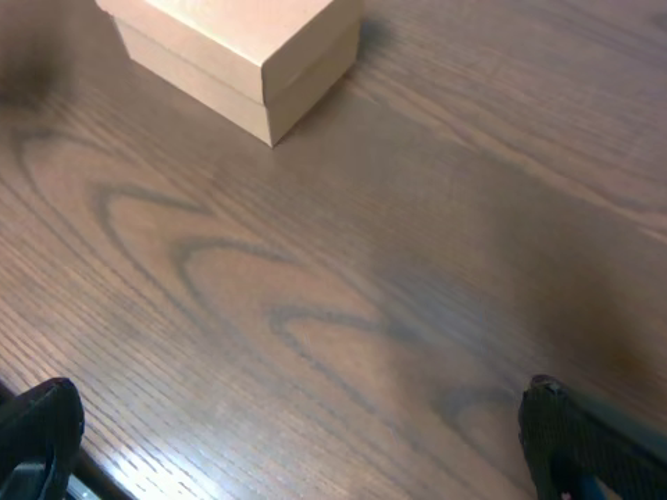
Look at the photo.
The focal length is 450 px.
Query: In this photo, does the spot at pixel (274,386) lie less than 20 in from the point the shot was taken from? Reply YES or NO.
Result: YES
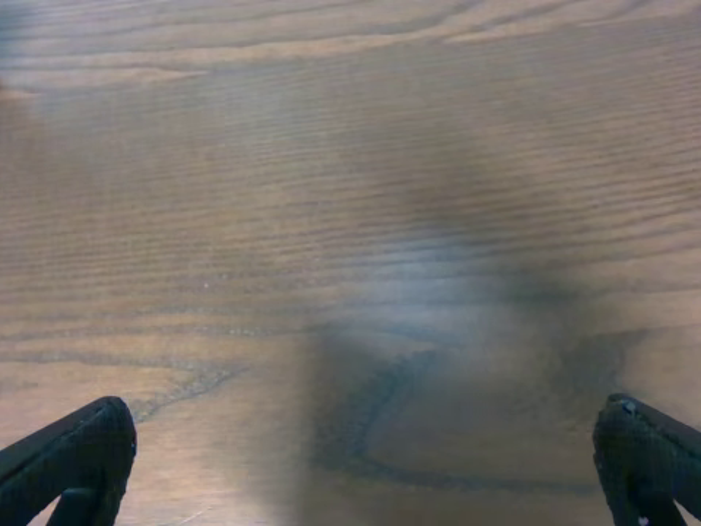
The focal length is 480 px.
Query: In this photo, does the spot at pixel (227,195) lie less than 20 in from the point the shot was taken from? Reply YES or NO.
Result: YES
